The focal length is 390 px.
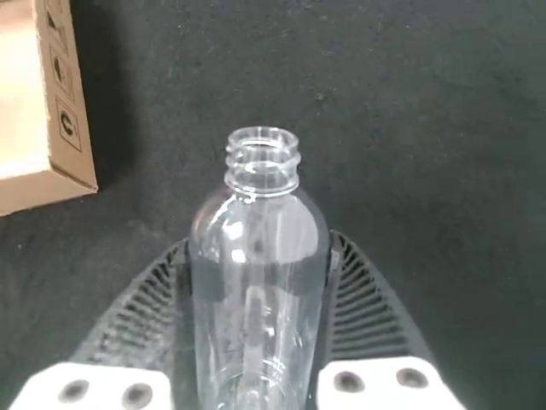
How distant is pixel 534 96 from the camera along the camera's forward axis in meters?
0.232

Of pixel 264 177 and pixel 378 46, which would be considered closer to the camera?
pixel 264 177

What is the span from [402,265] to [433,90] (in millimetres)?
108

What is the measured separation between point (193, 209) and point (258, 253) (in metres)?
0.118

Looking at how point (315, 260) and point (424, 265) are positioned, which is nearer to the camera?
point (315, 260)

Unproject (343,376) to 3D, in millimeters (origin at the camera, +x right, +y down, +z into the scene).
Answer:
(15, 36, 79)

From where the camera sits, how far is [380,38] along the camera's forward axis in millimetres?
245

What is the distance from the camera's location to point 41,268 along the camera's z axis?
0.706ft

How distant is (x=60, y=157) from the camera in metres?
0.188

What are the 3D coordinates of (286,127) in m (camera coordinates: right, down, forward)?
(0.011, -0.044, 0.232)

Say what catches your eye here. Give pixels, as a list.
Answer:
- upright clear bottle (260,223)

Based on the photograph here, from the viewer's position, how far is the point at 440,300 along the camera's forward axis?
0.672ft

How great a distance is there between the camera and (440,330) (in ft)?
0.659

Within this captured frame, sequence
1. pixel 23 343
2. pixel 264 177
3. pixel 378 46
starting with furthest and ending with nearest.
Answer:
pixel 378 46 → pixel 23 343 → pixel 264 177

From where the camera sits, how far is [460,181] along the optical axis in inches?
8.68

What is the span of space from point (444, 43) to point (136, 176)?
0.206 meters

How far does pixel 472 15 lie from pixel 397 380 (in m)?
0.252

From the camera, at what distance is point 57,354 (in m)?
0.204
